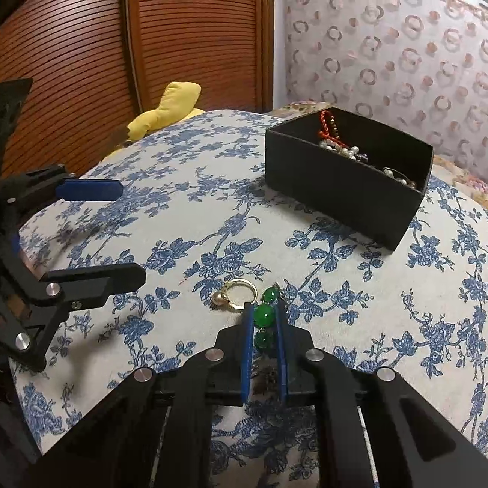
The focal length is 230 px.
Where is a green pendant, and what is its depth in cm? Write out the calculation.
Location: (264, 315)
Opposite edges: (264, 303), (264, 328)
Size in pixels = 328 - 303 = 25 px
True size: about 1.3 cm
Distance = focal length * true size / size in pixels = 230 * 1.3 / 25 = 12.0 cm
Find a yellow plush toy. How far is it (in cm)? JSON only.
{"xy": [176, 106], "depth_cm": 49.9}
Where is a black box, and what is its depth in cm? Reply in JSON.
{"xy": [345, 189], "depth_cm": 15.5}
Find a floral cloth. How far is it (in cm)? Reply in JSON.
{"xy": [395, 317], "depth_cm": 12.7}
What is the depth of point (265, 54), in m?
0.943
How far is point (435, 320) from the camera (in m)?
0.122
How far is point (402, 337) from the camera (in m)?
0.118
